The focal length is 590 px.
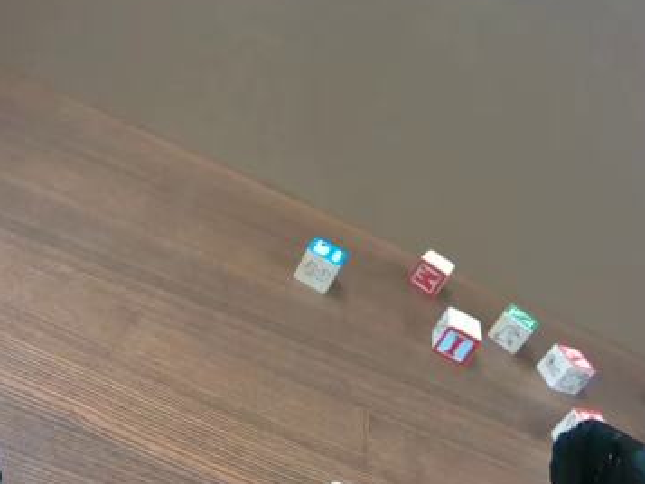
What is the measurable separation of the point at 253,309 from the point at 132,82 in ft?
0.987

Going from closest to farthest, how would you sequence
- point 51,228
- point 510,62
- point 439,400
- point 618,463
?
point 618,463 < point 51,228 < point 439,400 < point 510,62

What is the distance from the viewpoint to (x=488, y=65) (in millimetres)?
556

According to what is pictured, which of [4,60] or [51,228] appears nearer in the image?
[51,228]

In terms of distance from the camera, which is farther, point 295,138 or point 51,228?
point 295,138

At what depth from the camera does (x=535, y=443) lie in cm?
44.7

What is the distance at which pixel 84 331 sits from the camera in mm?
338

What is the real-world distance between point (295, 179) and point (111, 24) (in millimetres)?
239

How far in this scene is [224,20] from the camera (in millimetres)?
555

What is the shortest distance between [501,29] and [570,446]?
0.510 meters

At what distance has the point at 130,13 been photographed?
1.831ft

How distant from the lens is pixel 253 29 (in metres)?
0.557

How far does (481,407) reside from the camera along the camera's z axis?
0.456 metres

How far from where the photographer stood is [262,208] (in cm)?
57.9

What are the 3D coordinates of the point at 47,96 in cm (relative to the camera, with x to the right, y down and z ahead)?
(-27.9, -14.8, 57.8)

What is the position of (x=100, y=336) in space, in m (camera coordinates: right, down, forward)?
(-0.133, 0.056, 0.342)

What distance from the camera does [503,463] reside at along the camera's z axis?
411 millimetres

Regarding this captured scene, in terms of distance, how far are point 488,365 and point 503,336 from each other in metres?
0.048

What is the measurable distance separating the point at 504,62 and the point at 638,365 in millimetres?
366

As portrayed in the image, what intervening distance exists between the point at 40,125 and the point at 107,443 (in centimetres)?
35.1

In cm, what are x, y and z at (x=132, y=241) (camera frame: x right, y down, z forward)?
(-14.4, -0.1, 43.7)

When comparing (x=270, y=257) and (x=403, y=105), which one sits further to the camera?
(x=403, y=105)

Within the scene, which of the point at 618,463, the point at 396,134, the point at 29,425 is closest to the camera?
the point at 618,463
